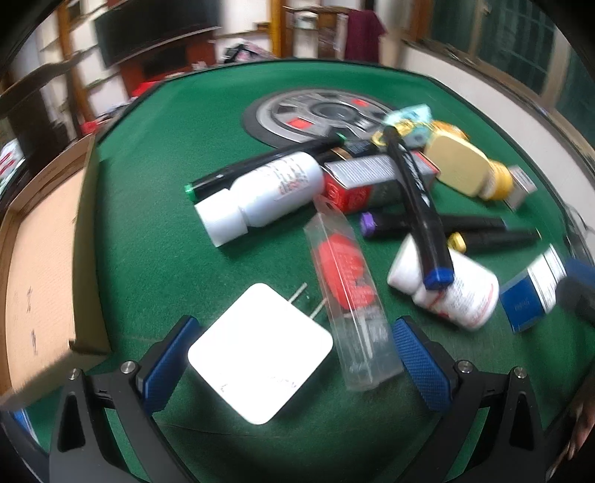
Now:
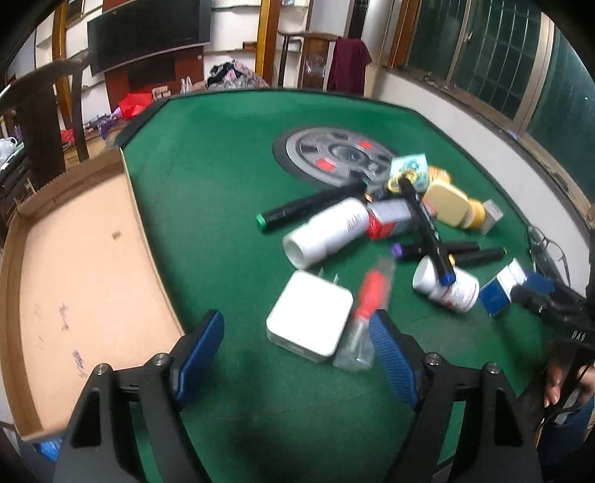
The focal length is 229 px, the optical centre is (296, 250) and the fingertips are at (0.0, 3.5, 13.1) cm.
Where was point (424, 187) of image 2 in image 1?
[423, 140]
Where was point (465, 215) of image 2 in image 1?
[485, 180]
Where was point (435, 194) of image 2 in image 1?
[441, 150]
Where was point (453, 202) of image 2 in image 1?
[466, 161]
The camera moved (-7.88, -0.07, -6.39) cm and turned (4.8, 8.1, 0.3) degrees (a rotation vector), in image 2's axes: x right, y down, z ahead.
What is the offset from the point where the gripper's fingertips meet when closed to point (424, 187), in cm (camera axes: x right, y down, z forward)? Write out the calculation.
In image 1: (423, 140)
Lens distortion: too large to triangulate
Depth by eye ≈ 24.3 cm
Right of the camera ≈ 15.8 cm
Down from the camera ≈ -7.7 cm
From the fingertips = (right, down, depth) - fingertips = (15.8, -7.7, 24.3) - (0.0, 3.5, 13.1) = (15.8, -11.2, 11.2) cm
Is that point where the fingertips would close? no
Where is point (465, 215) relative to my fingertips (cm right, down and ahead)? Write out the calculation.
In image 1: (485, 180)
Lens distortion: too large to triangulate
Depth by eye ≈ 22.6 cm
Right of the camera ≈ 21.1 cm
Down from the camera ≈ -4.3 cm
From the fingertips = (right, down, depth) - fingertips = (21.1, -4.3, 22.6) - (0.0, 3.5, 13.1) = (21.1, -7.8, 9.5) cm
Is that point where the fingertips would close? no
